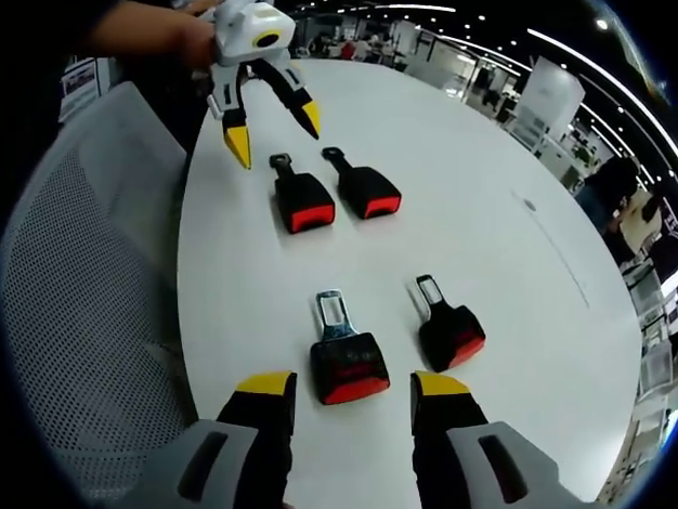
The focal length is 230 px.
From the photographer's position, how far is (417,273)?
230 millimetres

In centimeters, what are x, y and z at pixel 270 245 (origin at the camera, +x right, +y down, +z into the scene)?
(-7.0, -1.0, 22.8)

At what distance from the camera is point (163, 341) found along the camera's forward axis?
0.160 m

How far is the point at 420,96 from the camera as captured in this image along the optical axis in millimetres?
735

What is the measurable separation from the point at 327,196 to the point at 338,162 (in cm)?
11.2

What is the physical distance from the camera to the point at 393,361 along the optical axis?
175 mm

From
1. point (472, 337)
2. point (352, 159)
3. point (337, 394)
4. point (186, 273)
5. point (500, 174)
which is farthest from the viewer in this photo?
point (500, 174)

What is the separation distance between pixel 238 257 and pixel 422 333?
7.42 inches

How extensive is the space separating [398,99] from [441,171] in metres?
0.462

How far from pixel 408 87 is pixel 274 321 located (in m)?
1.129

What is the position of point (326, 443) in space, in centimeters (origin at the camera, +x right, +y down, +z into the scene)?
(-1.0, 14.2, 13.0)

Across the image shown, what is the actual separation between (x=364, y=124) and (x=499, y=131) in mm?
765

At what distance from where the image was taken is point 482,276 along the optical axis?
0.785 feet

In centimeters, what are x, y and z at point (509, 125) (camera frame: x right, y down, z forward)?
(235.2, -184.7, 216.5)

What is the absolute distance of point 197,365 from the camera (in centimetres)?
15.0

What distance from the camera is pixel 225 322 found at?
0.176 metres

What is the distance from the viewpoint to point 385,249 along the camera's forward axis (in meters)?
0.242

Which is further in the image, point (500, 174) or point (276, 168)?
point (500, 174)

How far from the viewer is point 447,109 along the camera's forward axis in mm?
692

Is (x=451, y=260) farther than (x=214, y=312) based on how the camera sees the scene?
Yes

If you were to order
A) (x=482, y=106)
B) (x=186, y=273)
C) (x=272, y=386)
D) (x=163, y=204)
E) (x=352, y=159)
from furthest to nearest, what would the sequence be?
(x=482, y=106) → (x=352, y=159) → (x=163, y=204) → (x=186, y=273) → (x=272, y=386)

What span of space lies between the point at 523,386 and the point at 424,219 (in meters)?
0.244

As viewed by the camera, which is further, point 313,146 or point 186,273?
point 313,146
